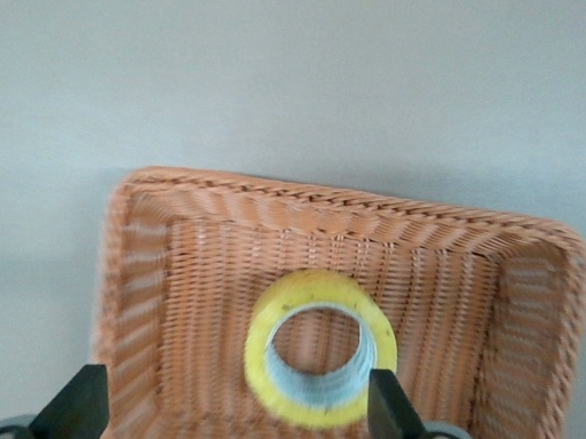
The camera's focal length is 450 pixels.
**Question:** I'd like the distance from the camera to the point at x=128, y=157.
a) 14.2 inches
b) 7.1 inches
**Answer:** a)

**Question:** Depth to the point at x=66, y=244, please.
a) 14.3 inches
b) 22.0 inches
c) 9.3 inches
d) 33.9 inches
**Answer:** a)

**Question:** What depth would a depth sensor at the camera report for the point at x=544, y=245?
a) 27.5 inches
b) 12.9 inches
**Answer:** b)

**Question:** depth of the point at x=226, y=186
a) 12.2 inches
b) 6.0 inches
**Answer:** a)

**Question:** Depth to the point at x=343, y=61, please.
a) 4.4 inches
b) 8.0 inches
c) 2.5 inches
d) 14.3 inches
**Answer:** d)

